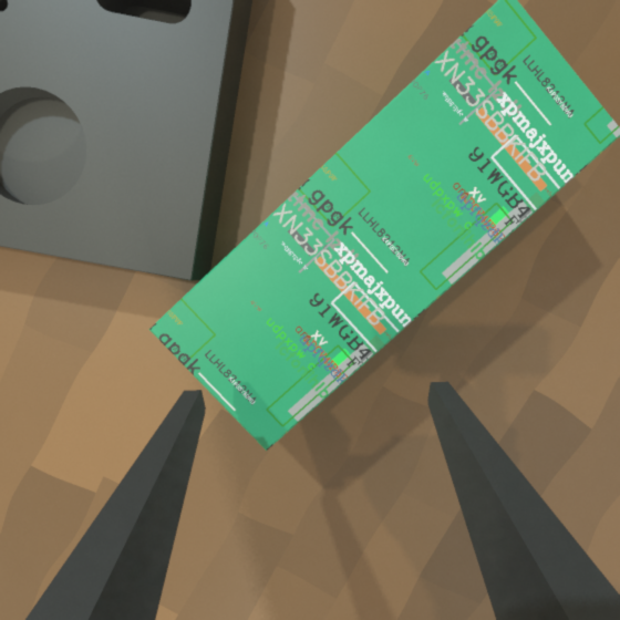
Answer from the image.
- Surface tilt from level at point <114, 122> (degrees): 0 degrees
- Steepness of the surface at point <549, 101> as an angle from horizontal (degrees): 0 degrees
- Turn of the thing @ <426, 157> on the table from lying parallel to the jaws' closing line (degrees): 40 degrees
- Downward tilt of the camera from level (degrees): 85 degrees
